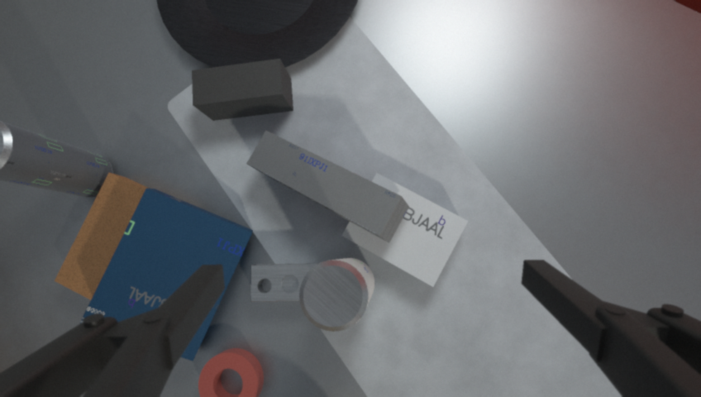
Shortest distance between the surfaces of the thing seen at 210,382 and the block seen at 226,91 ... 0.262 m
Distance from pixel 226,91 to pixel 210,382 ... 0.306 m
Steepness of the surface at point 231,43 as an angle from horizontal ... 14°
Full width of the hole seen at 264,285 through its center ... 0.015 m
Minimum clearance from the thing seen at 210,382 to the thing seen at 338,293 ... 0.104 m
